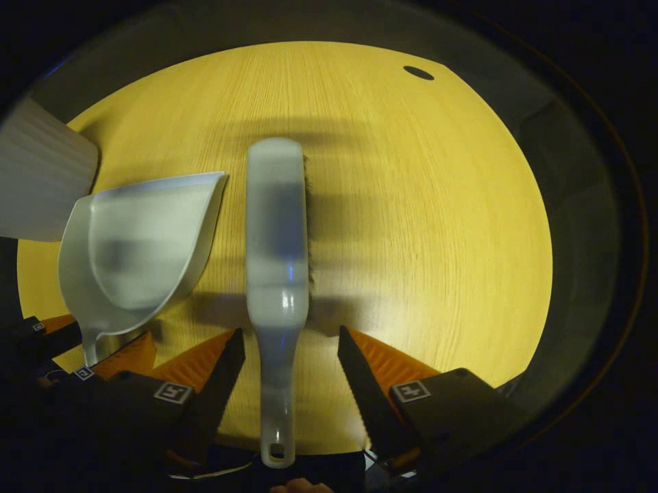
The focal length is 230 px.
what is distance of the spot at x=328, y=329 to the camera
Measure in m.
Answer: Roughly 0.152 m.
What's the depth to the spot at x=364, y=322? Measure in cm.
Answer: Roughly 15.6 cm.
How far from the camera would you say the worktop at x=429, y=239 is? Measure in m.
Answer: Roughly 0.171 m.
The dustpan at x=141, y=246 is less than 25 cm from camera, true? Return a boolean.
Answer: True
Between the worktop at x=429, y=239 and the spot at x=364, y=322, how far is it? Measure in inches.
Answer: Roughly 3.6 in.
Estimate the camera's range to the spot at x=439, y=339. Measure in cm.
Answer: Roughly 16.4 cm.
